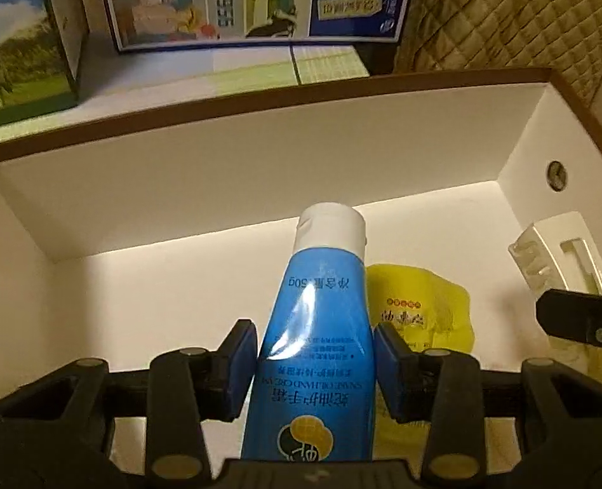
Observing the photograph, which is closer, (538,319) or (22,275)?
(538,319)

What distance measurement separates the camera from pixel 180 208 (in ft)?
0.92

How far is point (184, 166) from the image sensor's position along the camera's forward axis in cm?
25.0

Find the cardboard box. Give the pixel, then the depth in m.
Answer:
(226, 171), 0.263 m

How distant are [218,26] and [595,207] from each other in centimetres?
34.3

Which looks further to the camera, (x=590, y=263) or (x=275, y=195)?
(x=275, y=195)

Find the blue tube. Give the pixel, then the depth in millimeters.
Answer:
(314, 354), 142 millimeters

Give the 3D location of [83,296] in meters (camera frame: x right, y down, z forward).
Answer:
(-0.142, 0.035, 0.286)

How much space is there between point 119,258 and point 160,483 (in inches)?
10.33

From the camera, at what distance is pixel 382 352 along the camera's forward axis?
0.13 metres

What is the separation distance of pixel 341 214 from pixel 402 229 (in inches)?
6.09

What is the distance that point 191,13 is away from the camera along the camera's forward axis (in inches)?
14.91

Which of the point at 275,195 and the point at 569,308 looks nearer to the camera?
the point at 569,308

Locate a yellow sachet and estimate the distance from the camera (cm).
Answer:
(420,307), 26.9 cm

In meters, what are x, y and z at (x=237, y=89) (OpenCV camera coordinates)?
(-0.055, -0.133, 0.392)

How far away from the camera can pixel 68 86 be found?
35.1 cm

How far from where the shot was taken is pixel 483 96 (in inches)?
10.15

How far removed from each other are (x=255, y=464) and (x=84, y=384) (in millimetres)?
43

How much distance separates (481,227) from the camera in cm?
32.8

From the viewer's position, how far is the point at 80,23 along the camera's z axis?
1.289 ft
